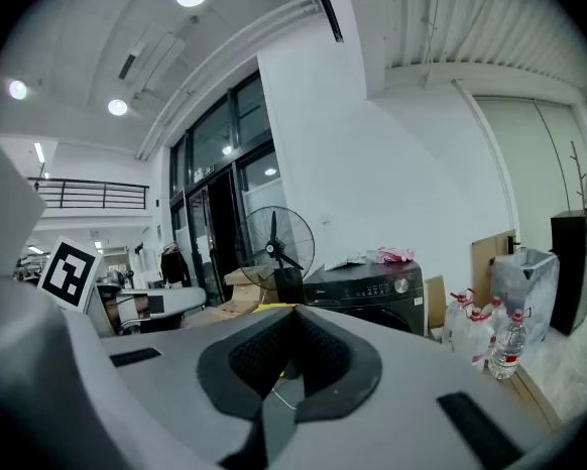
[request] Tell me the distance from the viewpoint to the surface at column 407, row 111.
[reply] 3.3 feet
[request] Find a washing machine. Give the pixel, then the depth in feet. Answer "N/A" if you can't see it.
[reply] column 374, row 292, 2.0 feet
